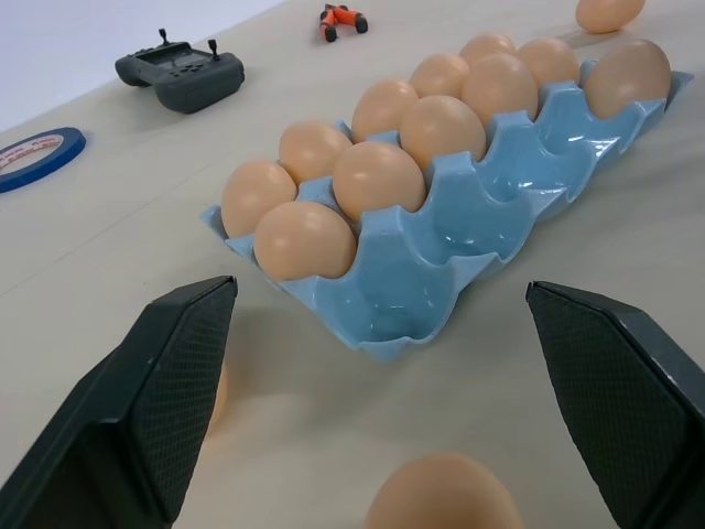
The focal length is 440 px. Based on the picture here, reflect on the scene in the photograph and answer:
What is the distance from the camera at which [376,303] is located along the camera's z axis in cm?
16.8

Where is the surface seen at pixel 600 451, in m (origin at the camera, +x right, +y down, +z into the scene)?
(0.042, 0.031, 0.073)

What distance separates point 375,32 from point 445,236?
426 millimetres

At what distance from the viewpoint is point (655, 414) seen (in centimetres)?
6.2

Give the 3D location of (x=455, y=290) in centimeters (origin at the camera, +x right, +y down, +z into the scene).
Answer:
(3.5, 0.8, 14.4)

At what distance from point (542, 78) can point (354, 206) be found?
141mm

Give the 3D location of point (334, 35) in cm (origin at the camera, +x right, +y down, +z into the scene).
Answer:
(-2.0, -27.8, 52.3)

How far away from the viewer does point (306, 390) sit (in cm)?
15.8

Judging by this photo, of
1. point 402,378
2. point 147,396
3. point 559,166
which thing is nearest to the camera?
point 147,396

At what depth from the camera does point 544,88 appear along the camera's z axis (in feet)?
0.759

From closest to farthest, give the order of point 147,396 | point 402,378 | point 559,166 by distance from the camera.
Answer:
point 147,396
point 402,378
point 559,166

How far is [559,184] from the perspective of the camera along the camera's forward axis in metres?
0.200

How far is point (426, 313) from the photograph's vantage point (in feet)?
0.518

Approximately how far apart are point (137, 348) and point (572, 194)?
7.05 inches

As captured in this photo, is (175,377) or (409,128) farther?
(409,128)

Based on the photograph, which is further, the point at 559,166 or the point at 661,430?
the point at 559,166

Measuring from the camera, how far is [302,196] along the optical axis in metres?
0.193

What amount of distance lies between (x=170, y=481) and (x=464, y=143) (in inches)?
6.84

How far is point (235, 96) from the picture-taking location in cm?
45.8

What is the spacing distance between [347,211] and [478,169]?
0.217ft

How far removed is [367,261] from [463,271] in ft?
0.121

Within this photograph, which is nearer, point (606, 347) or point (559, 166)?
point (606, 347)

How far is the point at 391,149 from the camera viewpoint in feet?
0.602
